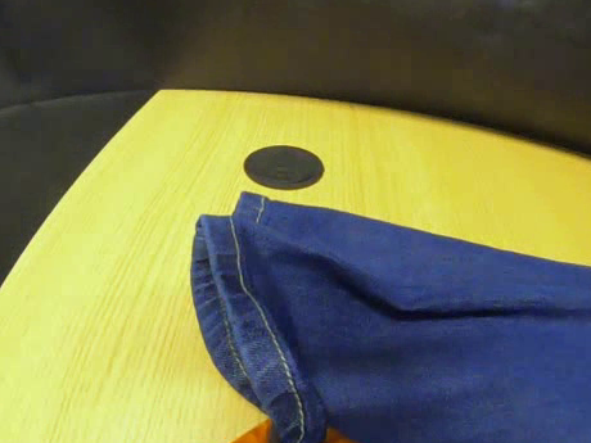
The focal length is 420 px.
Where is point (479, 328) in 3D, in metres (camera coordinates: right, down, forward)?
(0.102, 0.064, 0.203)

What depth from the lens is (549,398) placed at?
0.548 feet

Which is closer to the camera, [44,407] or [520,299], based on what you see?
[44,407]

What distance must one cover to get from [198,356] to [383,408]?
0.09 meters

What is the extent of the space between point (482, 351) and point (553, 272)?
0.10 meters

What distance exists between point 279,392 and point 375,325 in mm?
74

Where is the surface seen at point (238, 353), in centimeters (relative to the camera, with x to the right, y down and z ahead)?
(-2.6, 6.6, 17.2)

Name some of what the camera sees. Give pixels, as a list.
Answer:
- cuff hem (257, 342)
- yellow wooden table (79, 366)

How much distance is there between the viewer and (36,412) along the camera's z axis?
0.492ft

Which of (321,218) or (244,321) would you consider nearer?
(244,321)

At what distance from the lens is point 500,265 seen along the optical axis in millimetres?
241

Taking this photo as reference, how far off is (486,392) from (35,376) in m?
0.23

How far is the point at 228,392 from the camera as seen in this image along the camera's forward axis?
0.574 feet

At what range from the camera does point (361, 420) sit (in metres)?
0.16

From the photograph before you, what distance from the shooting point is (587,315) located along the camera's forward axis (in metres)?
0.21

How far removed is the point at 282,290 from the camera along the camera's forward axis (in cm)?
20.9

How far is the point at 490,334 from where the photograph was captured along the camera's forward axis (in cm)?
20.0
